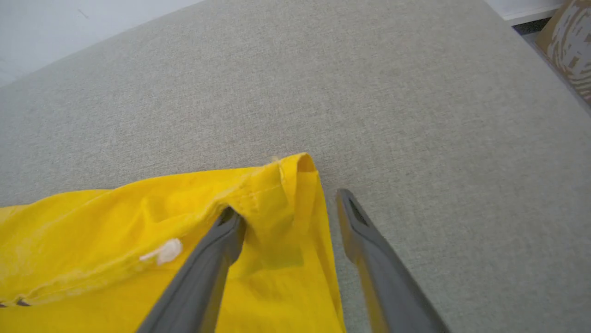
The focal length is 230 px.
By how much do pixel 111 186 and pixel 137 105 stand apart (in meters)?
0.086

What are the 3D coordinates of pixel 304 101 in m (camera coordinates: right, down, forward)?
(0.009, -0.052, 0.189)

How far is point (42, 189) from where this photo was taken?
0.656 feet

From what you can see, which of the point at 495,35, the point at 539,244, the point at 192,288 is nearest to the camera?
the point at 192,288

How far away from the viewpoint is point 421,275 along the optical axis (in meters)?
0.135

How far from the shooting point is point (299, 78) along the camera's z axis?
201 millimetres

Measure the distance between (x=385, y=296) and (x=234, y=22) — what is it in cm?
29.6

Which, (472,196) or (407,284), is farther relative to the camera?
(472,196)

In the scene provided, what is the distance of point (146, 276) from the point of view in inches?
5.85

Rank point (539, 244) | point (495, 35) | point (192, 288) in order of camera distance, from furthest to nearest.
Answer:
point (495, 35) → point (539, 244) → point (192, 288)

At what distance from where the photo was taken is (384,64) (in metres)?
0.194

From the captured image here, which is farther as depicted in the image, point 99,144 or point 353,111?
point 99,144

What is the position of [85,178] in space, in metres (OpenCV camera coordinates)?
(-0.186, 0.013, 0.196)

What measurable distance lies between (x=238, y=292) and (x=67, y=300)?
0.126m

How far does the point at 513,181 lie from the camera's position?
0.146 meters

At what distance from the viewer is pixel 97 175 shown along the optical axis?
0.195m

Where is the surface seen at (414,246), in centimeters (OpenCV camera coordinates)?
(7.5, 5.1, 14.0)

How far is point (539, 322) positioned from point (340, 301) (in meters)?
0.115

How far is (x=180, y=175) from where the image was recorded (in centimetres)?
17.2

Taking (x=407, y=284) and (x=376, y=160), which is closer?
(x=407, y=284)

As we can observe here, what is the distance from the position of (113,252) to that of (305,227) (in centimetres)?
13.5

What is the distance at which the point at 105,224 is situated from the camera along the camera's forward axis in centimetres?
16.2

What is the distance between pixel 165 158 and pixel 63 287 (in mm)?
112
